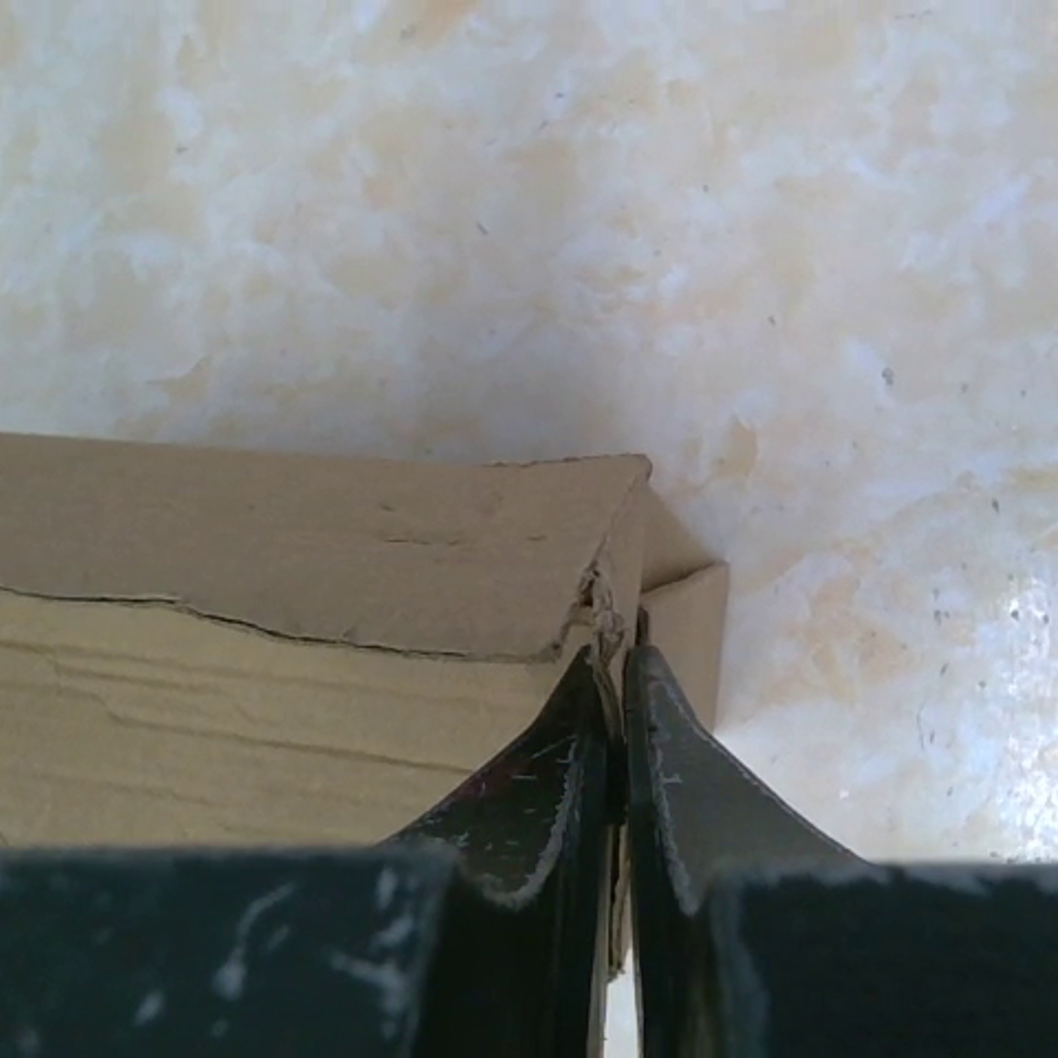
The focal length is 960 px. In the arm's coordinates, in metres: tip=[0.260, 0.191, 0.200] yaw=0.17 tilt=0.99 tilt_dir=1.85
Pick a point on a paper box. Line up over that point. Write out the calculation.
Paper box: at (73, 640)
Where the gripper would land: (725, 652)
Gap right in the picture ≈ -0.093 m
Gap up in the picture ≈ 0.005 m
Picture right, in the arm's axes = (cos(yaw), sin(yaw)) = (cos(0.17), sin(0.17)) = (0.986, 0.169)
Picture up, in the arm's axes = (-sin(yaw), cos(yaw)) = (-0.169, 0.986)
Move = gap right · picture right + gap up · picture up = -0.093 · (0.986, 0.169) + 0.005 · (-0.169, 0.986) = (-0.093, -0.011) m
New position = tip + move = (0.260, 0.191) + (-0.093, -0.011) = (0.167, 0.180) m
Length of the move = √((-0.093)² + (-0.011)²) = 0.094 m
Lined up already (within 0.02 m)? 0.094 ≥ 0.02, so no
